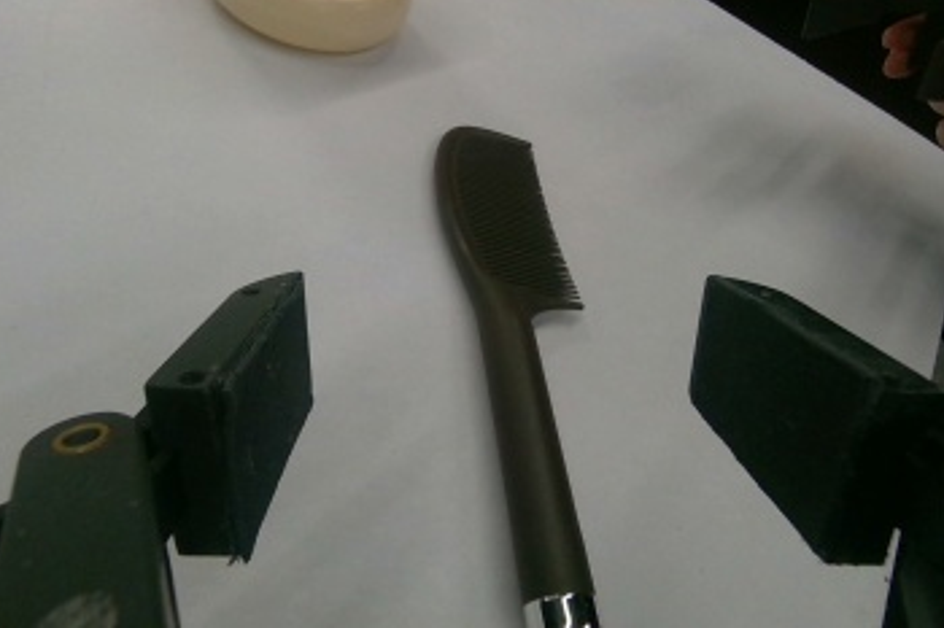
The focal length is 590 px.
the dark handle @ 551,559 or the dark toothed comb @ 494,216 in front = dark handle
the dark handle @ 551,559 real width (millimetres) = 19
